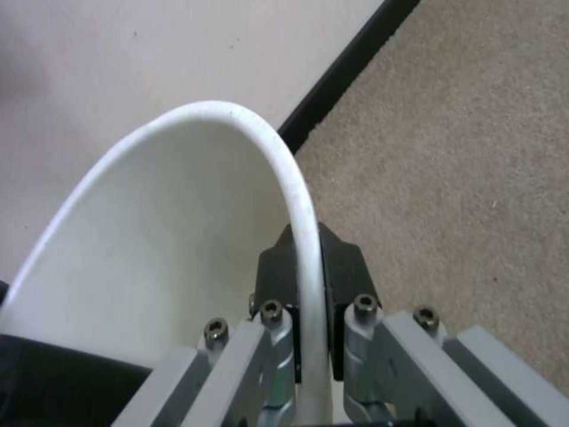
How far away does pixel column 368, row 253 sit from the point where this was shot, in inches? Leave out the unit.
15.3
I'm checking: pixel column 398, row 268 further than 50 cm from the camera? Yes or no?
no
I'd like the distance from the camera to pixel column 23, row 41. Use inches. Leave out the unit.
10.7
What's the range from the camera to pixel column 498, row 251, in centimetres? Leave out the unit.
32.4
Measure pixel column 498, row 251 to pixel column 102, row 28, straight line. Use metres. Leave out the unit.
0.471
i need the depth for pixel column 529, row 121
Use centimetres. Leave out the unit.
36.5
